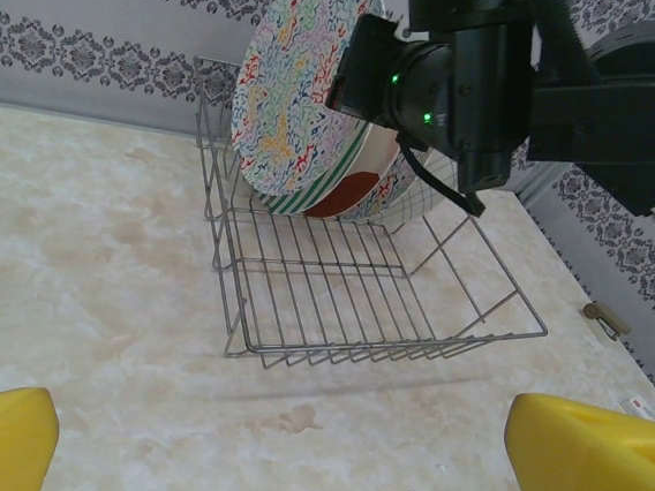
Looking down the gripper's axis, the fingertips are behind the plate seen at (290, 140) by 45 centimetres.
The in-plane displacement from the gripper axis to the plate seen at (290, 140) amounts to 1 centimetre right and 4 centimetres down.
